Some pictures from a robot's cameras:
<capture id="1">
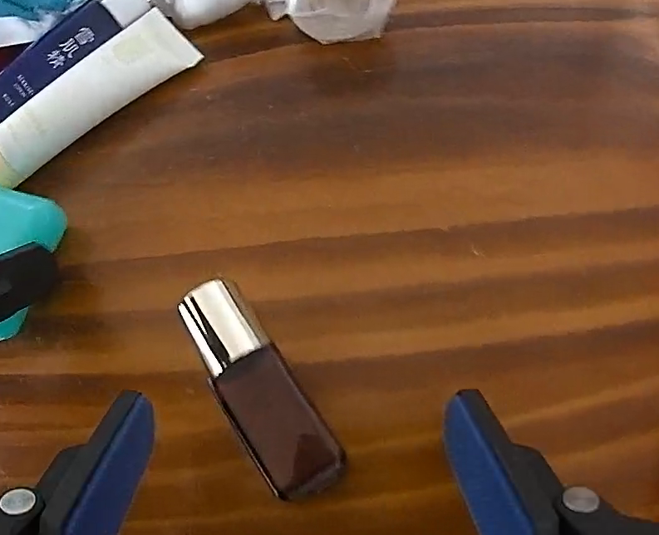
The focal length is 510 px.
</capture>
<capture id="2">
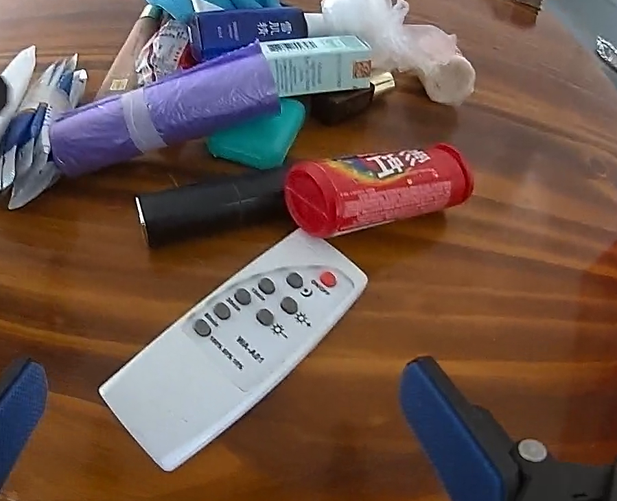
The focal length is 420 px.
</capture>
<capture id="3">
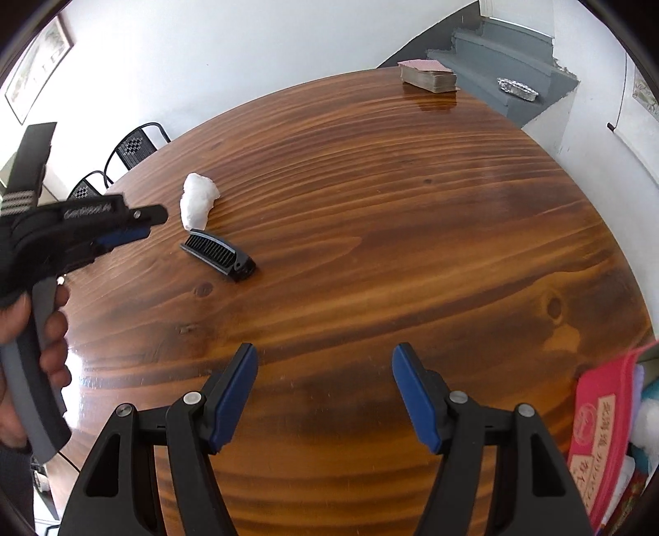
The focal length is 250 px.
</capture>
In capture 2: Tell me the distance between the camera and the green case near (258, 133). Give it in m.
0.198 metres.
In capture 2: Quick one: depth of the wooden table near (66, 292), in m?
I'd estimate 0.151 metres.
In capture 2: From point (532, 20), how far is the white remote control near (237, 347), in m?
They're about 0.578 metres apart.
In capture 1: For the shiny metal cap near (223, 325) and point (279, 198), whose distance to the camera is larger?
I think point (279, 198).
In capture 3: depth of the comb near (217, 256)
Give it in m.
The comb near (217, 256) sits about 0.211 metres away.
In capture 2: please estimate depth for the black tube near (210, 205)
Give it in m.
0.167 metres.
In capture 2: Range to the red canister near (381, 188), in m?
It's roughly 0.166 metres from the lens.
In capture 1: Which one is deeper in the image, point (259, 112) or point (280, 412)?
Point (259, 112) is the more distant one.
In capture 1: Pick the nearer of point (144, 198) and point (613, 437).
It's point (613, 437).
